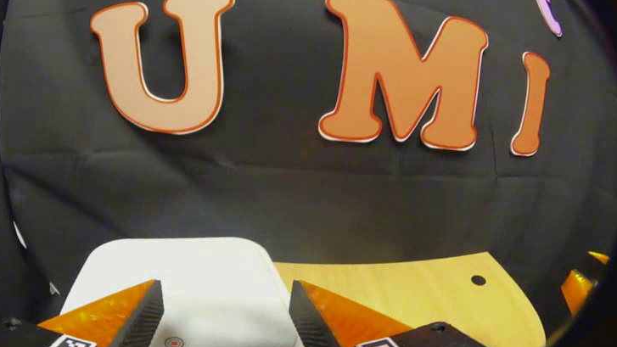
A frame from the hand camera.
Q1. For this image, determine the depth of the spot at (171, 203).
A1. approximately 579mm

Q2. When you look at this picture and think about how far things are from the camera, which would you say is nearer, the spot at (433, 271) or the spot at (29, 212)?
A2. the spot at (29, 212)

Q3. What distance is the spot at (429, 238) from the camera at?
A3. approximately 734mm

